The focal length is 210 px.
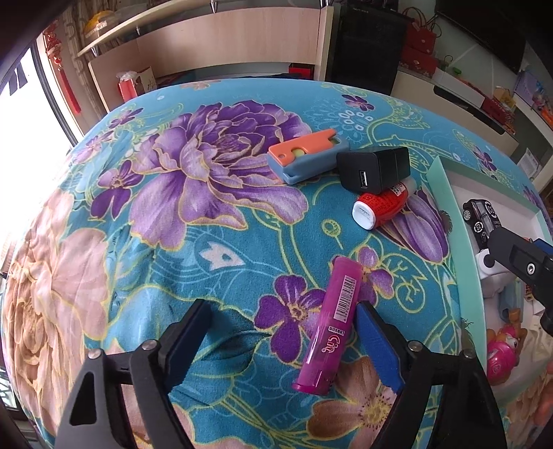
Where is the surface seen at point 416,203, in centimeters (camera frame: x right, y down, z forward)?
(12.5, -3.6, 16.3)

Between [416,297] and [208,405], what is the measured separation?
0.147m

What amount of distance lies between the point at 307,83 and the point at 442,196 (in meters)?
0.257

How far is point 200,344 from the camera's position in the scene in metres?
0.104

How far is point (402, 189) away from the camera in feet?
0.478

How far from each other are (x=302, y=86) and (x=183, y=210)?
0.260 m

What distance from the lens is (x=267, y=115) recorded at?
0.694ft

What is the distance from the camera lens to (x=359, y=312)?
0.345 feet

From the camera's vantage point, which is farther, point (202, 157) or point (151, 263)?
point (202, 157)

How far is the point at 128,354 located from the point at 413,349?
117 mm

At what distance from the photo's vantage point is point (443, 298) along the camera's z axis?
0.119 m

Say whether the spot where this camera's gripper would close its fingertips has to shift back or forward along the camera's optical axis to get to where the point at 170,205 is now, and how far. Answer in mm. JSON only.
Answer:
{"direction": "forward", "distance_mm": 19}

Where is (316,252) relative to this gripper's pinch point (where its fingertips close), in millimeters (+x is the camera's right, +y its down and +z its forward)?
(24, -29, 4)

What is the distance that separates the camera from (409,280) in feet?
0.419

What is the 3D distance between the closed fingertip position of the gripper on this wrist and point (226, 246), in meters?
0.048

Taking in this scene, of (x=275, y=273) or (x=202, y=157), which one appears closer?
(x=275, y=273)

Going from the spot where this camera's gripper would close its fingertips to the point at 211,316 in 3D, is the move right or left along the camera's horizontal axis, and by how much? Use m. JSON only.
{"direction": "left", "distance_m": 0.039}

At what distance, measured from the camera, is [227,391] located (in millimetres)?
92

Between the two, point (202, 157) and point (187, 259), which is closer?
point (187, 259)

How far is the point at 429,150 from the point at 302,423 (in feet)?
0.983

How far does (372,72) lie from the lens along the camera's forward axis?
2.567 feet

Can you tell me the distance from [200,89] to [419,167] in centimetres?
33.8

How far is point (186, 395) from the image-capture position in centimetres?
8.9

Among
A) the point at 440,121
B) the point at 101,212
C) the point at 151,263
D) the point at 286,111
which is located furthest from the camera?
the point at 440,121

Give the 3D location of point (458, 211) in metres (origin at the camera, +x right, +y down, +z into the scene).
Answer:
(0.141, -0.026, 0.123)

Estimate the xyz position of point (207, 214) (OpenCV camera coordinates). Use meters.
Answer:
(-0.053, -0.021, 0.147)

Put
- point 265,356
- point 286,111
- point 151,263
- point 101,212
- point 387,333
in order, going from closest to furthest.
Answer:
point 387,333, point 265,356, point 151,263, point 101,212, point 286,111
